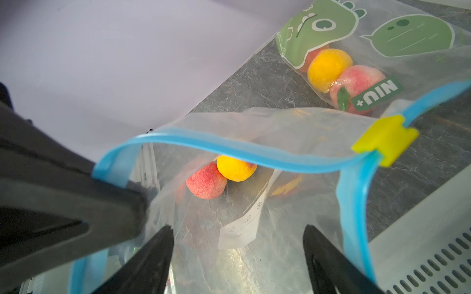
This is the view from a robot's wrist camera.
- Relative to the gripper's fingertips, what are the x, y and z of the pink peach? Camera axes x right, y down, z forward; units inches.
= [-2.2, 0.6, 8.0]
